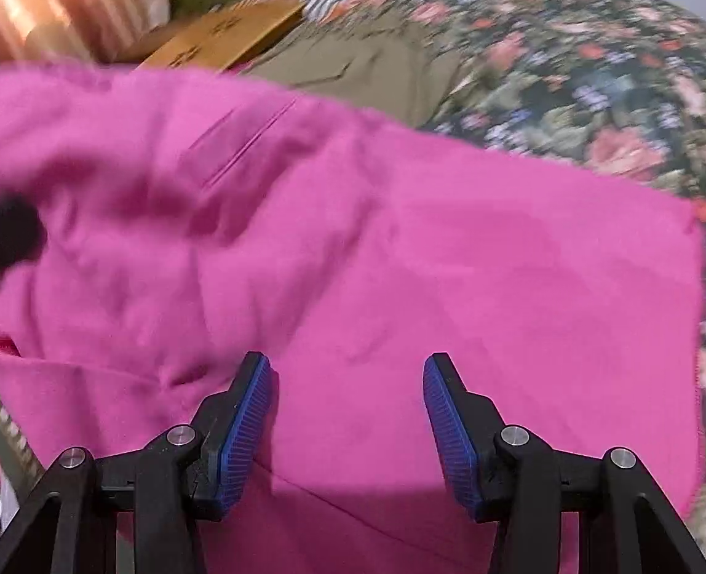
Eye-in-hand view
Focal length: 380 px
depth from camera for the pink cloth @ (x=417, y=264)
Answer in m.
0.147 metres
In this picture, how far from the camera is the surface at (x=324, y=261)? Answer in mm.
146 millimetres
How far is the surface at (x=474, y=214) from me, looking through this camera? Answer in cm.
15.6 centimetres
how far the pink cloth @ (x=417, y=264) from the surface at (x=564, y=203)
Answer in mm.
75 millimetres
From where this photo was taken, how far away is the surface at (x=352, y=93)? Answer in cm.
28.0 centimetres
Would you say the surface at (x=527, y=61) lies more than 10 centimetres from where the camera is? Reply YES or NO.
YES
